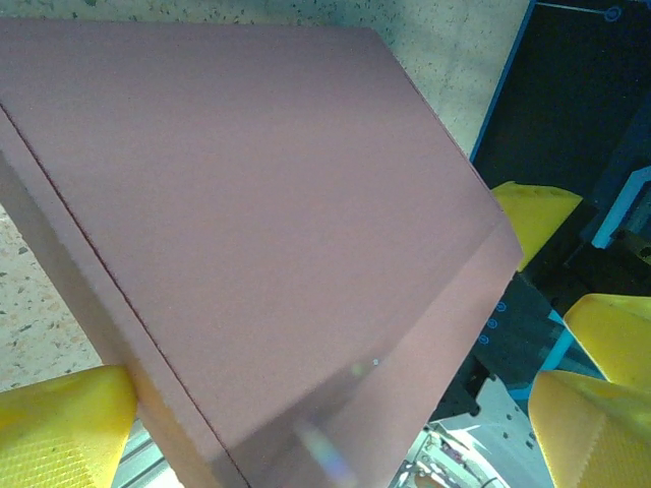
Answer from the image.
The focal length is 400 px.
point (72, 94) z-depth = 9.7 cm
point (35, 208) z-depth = 8.5 cm
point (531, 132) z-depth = 59.2 cm
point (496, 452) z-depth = 37.0 cm
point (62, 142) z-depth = 9.0 cm
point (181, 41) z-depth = 13.1 cm
